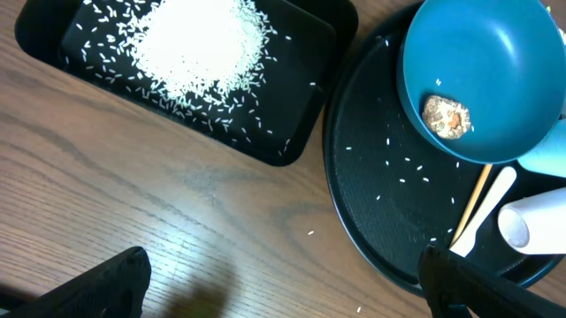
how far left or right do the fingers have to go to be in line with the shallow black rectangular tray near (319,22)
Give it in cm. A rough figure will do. right by 4
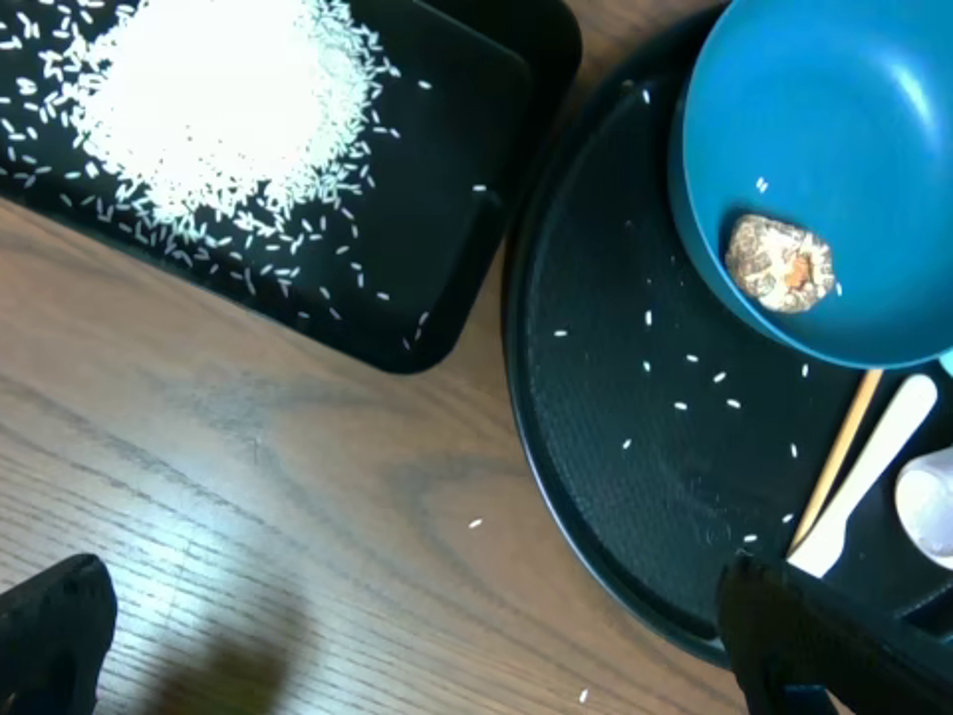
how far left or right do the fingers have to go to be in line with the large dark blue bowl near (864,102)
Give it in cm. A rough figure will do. right by 24
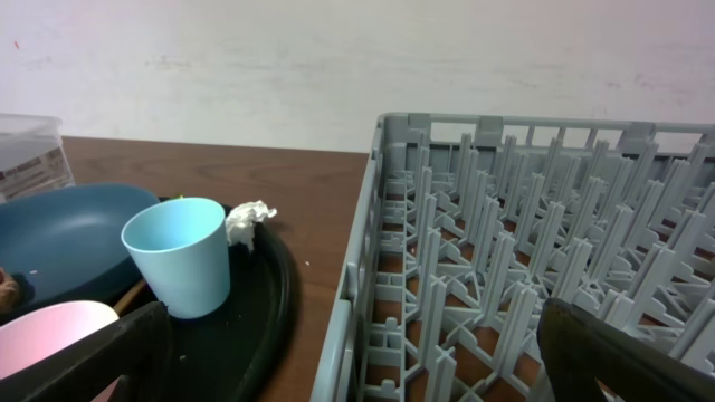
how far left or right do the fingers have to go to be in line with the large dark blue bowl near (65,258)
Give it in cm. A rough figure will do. left by 30
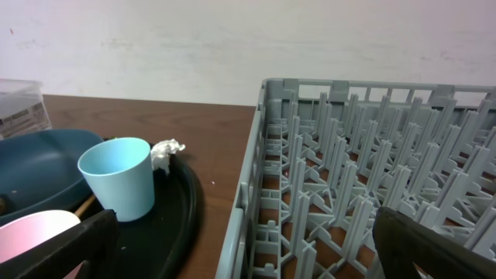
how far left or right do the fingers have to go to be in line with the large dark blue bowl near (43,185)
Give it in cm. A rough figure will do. left by 30
